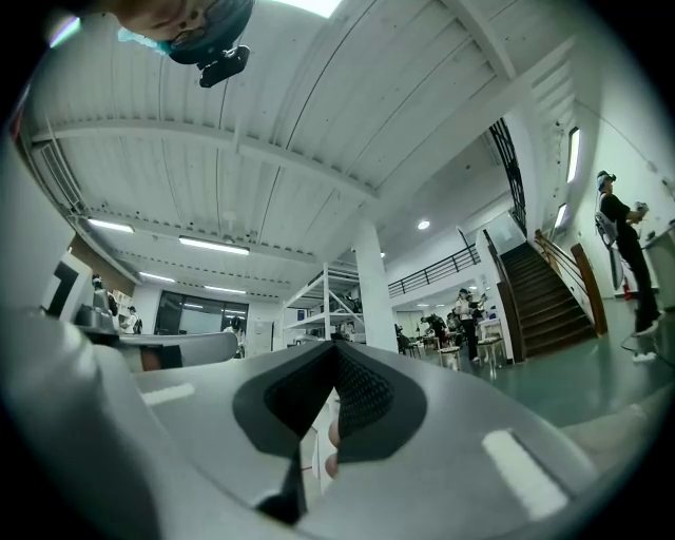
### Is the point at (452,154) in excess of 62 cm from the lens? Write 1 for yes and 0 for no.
1

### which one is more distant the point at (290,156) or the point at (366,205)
point at (366,205)

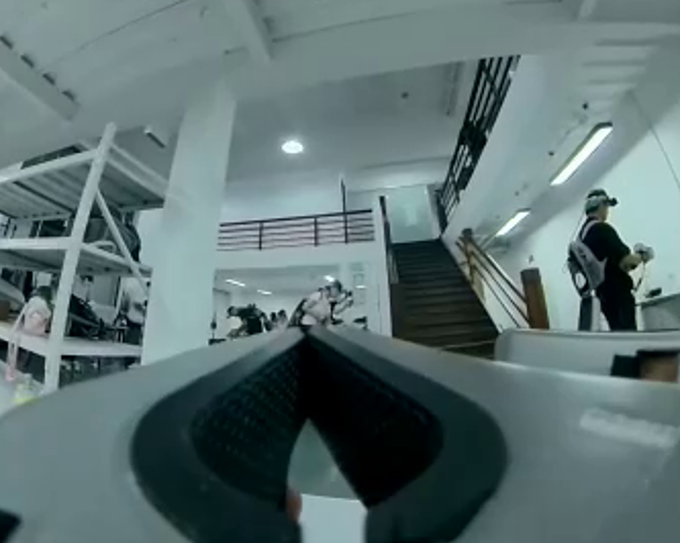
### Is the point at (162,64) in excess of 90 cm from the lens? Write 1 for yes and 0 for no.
1

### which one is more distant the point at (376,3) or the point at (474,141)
point at (474,141)

